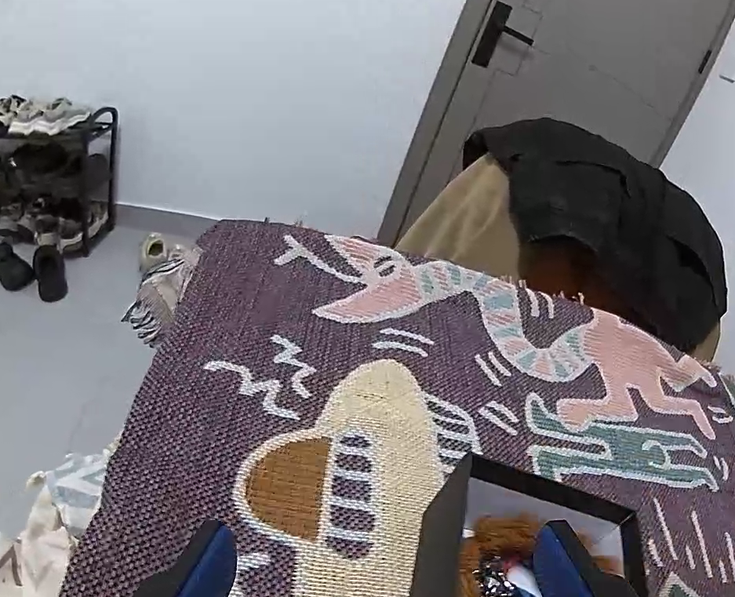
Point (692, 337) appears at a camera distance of 63.9 centimeters.
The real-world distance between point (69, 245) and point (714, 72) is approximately 234.2 centimeters.
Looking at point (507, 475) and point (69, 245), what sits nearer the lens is point (507, 475).
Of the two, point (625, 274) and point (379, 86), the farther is point (379, 86).
